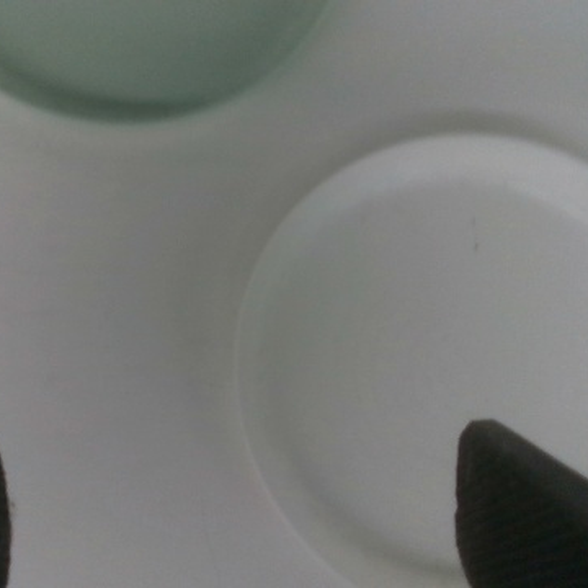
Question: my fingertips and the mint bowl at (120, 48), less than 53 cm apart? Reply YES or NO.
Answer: YES

